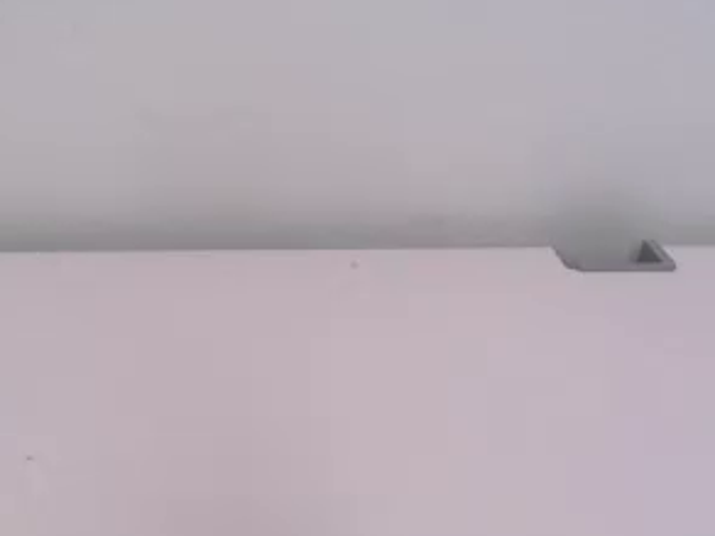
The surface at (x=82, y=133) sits 54.3 centimetres from the camera.
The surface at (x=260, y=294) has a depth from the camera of 51.9 centimetres.
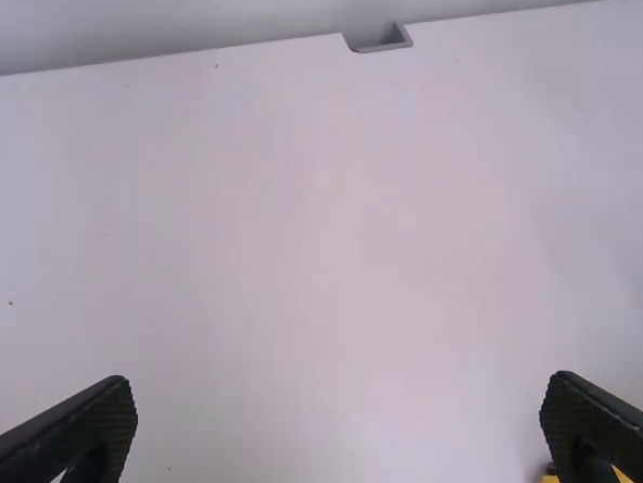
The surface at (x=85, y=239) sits 28.2 centimetres from the camera.
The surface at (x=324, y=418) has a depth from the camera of 25.1 centimetres.
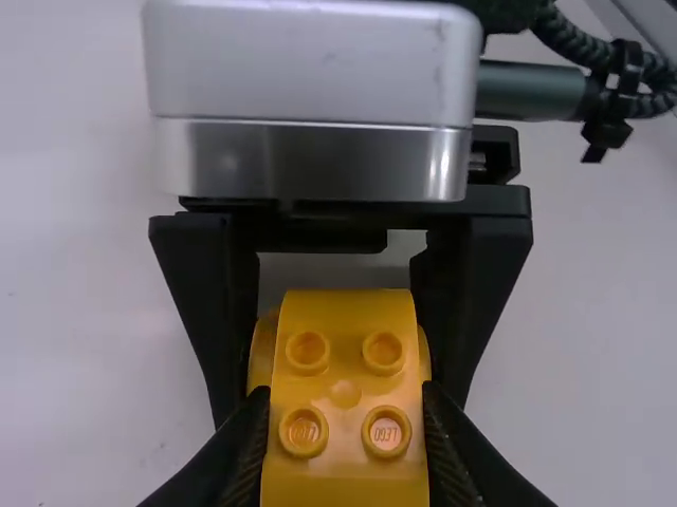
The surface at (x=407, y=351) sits 9.0 centimetres from the camera.
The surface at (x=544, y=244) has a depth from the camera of 20.2 centimetres.
